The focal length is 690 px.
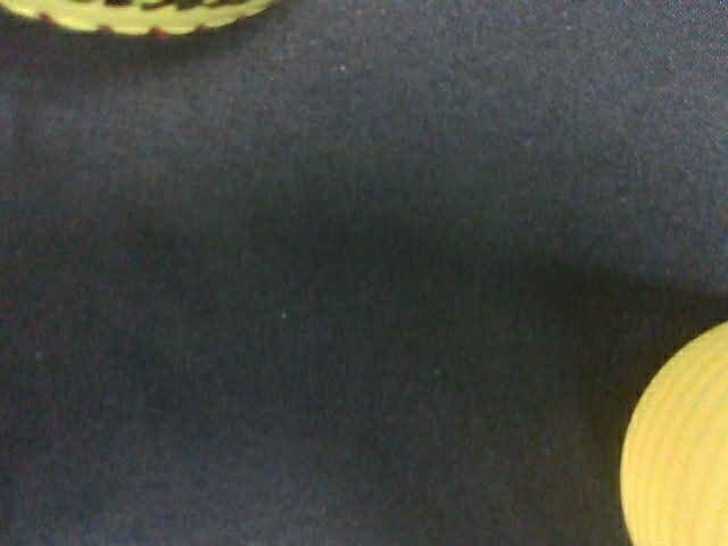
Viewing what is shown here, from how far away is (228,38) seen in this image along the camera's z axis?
0.414 feet

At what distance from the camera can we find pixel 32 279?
0.416ft

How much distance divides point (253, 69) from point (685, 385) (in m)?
0.090

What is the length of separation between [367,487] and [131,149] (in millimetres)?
75

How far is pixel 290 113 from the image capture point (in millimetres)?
126

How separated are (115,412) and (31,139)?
0.170 feet

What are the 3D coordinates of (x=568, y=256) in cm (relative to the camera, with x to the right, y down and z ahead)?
(3.7, -0.3, 12.5)

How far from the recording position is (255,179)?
4.97 inches

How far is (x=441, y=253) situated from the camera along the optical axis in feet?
0.412

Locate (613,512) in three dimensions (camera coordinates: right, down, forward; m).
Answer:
(0.044, 0.043, 0.125)

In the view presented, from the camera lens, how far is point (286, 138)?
0.126 m

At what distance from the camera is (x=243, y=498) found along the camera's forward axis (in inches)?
4.96

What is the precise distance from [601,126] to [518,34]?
2.2 centimetres

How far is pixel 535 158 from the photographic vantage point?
0.412 feet

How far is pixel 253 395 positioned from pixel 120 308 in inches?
1.14

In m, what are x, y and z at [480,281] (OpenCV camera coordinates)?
(0.021, 0.001, 0.126)

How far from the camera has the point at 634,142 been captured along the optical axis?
125mm
